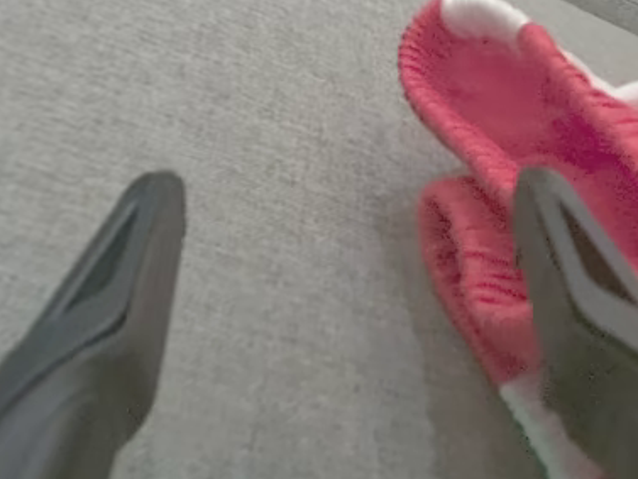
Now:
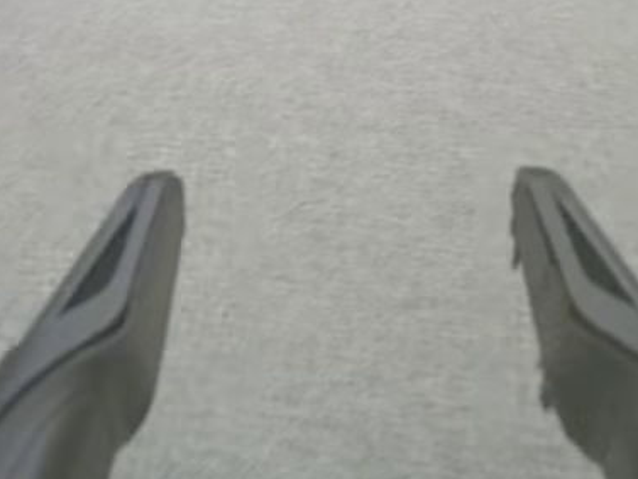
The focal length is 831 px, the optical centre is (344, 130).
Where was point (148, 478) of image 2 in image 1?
out of view
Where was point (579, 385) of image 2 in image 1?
on the gripper
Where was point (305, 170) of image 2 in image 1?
out of view
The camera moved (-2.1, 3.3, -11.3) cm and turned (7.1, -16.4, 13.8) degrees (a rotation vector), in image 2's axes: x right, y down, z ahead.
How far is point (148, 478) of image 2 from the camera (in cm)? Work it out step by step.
Match in image 1: out of view, so can't triangulate
Estimated depth ~ 15.9 cm
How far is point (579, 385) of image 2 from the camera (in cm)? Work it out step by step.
Match in image 1: it moves with the camera, so can't triangulate
Estimated depth ~ 8.3 cm
